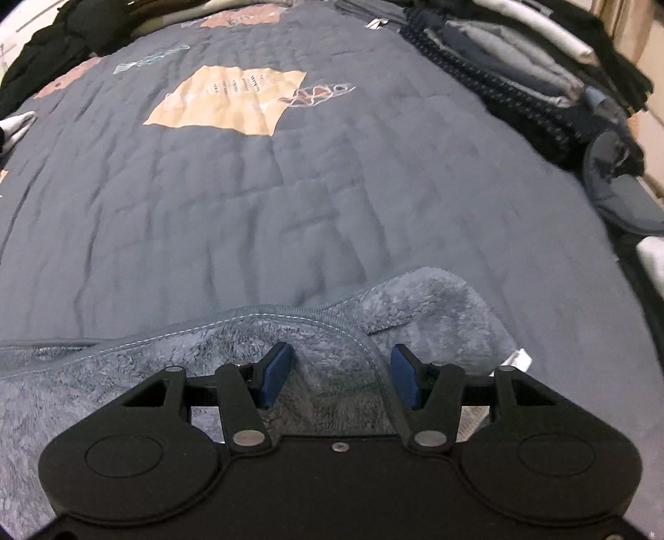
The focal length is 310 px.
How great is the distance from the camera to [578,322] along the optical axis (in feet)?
0.538

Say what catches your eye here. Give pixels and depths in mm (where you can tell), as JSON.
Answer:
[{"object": "grey quilted bedspread", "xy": [291, 208], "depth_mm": 203}, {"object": "grey fleece garment", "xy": [436, 316], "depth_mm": 145}, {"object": "white label", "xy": [521, 359]}]

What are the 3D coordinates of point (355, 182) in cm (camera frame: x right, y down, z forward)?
(1.0, -6.6, 21.9)

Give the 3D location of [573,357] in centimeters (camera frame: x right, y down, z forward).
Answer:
(14.7, 5.2, 15.1)

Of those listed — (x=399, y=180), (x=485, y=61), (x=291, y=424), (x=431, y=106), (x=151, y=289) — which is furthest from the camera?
(x=485, y=61)

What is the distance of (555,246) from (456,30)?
441 mm

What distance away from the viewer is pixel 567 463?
0.043m

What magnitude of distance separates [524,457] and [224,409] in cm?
7.3

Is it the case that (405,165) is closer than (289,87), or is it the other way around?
(405,165)

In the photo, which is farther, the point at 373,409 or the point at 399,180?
the point at 399,180

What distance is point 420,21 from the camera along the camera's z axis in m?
0.449

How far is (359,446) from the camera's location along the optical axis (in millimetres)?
60

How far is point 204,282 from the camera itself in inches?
6.63

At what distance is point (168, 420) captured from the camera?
0.062 metres

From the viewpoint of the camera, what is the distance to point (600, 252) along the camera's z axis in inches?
7.85

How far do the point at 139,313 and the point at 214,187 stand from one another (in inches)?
4.28

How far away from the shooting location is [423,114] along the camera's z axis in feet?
0.922

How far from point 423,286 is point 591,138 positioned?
33.3cm
